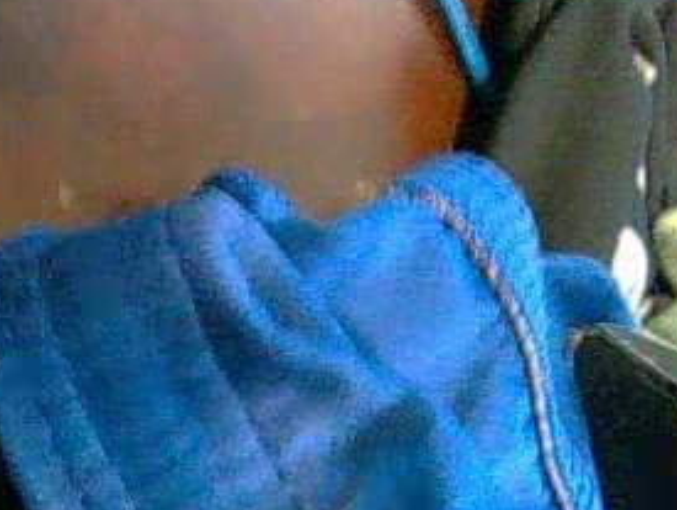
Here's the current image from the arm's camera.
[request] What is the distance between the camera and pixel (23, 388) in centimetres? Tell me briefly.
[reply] Close to 11.6 centimeters.
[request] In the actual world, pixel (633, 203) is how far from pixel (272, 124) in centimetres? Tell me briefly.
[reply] Roughly 14.4 centimeters.
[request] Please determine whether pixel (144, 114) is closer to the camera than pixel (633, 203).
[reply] yes
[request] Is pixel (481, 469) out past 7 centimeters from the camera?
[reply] yes
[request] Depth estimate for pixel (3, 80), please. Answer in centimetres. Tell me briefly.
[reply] Around 13.7 centimeters.
